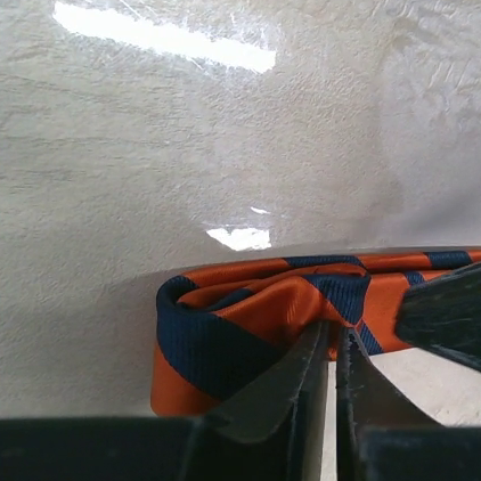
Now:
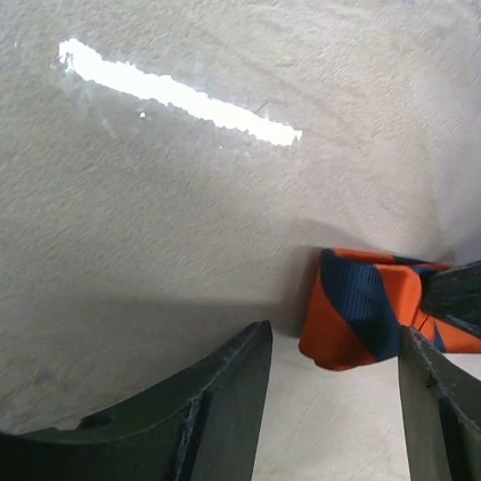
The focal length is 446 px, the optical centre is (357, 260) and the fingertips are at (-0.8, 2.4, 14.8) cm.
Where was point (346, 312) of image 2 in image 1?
[187, 373]
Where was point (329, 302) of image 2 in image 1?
[171, 366]
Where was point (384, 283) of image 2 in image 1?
[245, 325]
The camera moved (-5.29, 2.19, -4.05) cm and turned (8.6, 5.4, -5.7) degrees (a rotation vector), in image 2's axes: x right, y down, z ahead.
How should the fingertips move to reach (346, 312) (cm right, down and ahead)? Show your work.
Same point in image 1: (187, 373)
Lens distortion: small
Without the rotation = (187, 373) rotated by (-8.6, -5.4, 5.7) degrees = (112, 433)
Disparity in x = 112 - 346 = -234 px
Pixels from centre = 112 - 357 = -245 px
Depth = (focal length × move right - pixels from centre × move ahead) / disparity = (446 × (-5.29) - (-245) × (-4.05)) / (-234) = (-2359.34 - 992.25) / (-234) = -3351.59 / (-234) = 14.3 cm
Right of the camera = (x - centre x) × depth / focal length = (346 - 357) × 14.3 / 446 = -0.4 cm
Down from the camera = (y - centre y) × depth / focal length = (312 - 260) × 14.3 / 446 = 1.7 cm
Offset = (right, down, depth) - fingertips = (-0.4, 1.7, 14.3) - (-0.8, 2.4, 14.8) = (0.4, -0.7, -0.5) cm
Would closing now pinch that exact spot? yes
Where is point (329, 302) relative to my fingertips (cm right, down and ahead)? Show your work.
Same point in image 1: (171, 366)
Lens distortion: small
Without the rotation = (171, 366) rotated by (-8.6, -5.4, 5.7) degrees = (95, 423)
Disparity in x = 95 - 329 = -234 px
Pixels from centre = 95 - 357 = -262 px
Depth = (focal length × move right - pixels from centre × move ahead) / disparity = (446 × (-5.29) - (-262) × (-4.05)) / (-234) = (-2359.34 - 1061.1) / (-234) = -3420.44 / (-234) = 14.6 cm
Right of the camera = (x - centre x) × depth / focal length = (329 - 357) × 14.6 / 446 = -0.9 cm
Down from the camera = (y - centre y) × depth / focal length = (302 - 260) × 14.6 / 446 = 1.4 cm
Offset = (right, down, depth) - fingertips = (-0.9, 1.4, 14.6) - (-0.8, 2.4, 14.8) = (-0.1, -1.0, -0.2) cm
Would closing now pinch that exact spot? maybe
